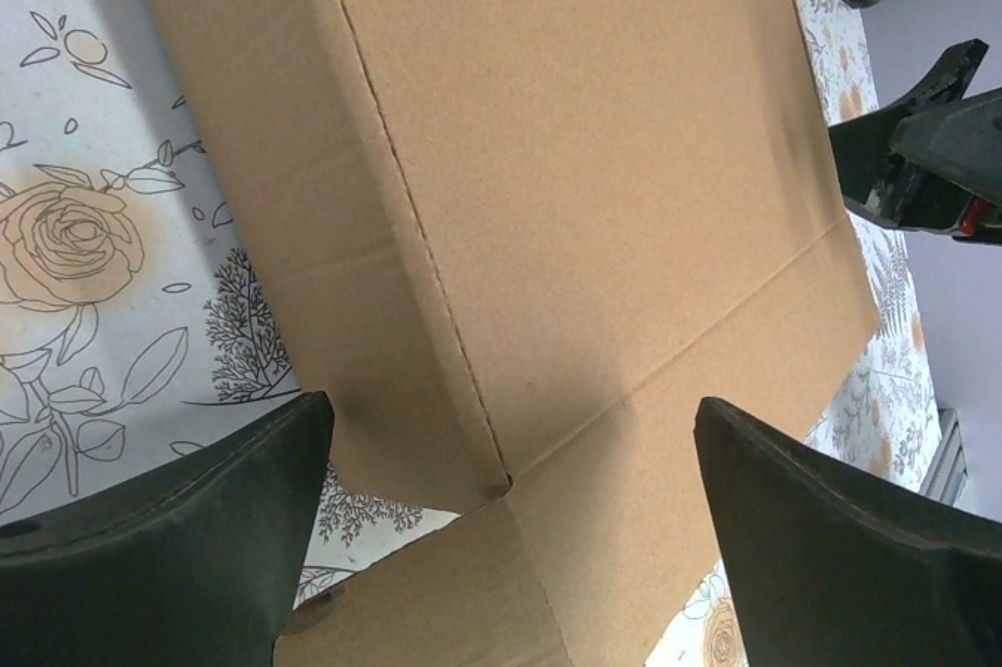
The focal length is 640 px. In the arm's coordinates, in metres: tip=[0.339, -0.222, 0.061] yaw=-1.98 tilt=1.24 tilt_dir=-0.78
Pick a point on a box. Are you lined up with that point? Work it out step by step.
Box: pixel (516, 143)
Spot straight below the gripper: (517, 409)
Error right in the picture ≈ -0.009 m
Error up in the picture ≈ 0.061 m
Picture right, in the arm's axes = (cos(yaw), sin(yaw)) = (cos(-1.98), sin(-1.98)) = (-0.398, -0.917)
Picture up, in the arm's axes = (-sin(yaw), cos(yaw)) = (0.917, -0.398)
Move = error right · picture right + error up · picture up = -0.009 · (-0.398, -0.917) + 0.061 · (0.917, -0.398) = (0.060, -0.016) m
New position = tip + move = (0.339, -0.222) + (0.060, -0.016) = (0.399, -0.238) m
Length of the move = √(0.060² + (-0.016)²) = 0.062 m
Lined up (within 0.02 m)? 0.062 ≥ 0.02, so no
